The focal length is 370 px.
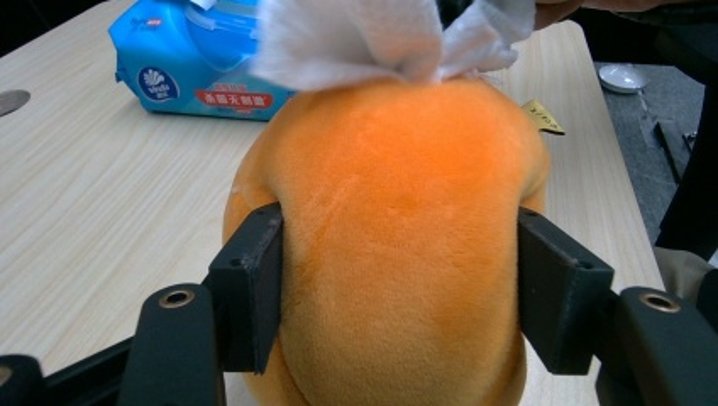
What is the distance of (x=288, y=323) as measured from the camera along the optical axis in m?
0.081

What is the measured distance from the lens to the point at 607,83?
1352 millimetres

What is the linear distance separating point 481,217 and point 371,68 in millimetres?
44

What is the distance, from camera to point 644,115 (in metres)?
1.261

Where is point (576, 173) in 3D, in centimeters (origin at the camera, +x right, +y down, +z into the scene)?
(14.2, -1.9, 23.6)

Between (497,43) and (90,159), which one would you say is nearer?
(497,43)

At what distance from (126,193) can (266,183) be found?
0.200 m

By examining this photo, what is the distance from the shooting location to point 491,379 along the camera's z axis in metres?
0.078

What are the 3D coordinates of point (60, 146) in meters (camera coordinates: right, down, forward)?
(-0.232, -0.044, 0.283)

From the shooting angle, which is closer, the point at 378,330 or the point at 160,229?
the point at 378,330

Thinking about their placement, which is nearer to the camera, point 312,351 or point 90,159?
point 312,351

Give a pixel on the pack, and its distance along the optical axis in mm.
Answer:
(190, 65), 257 mm

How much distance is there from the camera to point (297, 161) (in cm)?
8.8

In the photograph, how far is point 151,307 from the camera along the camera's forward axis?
6.1cm

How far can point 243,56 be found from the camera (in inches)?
9.73

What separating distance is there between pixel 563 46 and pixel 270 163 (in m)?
0.359

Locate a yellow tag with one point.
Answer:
(542,119)

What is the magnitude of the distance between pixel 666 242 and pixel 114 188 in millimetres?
537

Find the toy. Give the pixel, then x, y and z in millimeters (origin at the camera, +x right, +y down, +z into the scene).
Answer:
(398, 235), at (9, 7, 77)

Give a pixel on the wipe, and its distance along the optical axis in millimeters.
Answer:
(381, 39), 83 millimeters

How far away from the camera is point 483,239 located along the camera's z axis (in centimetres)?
7.7
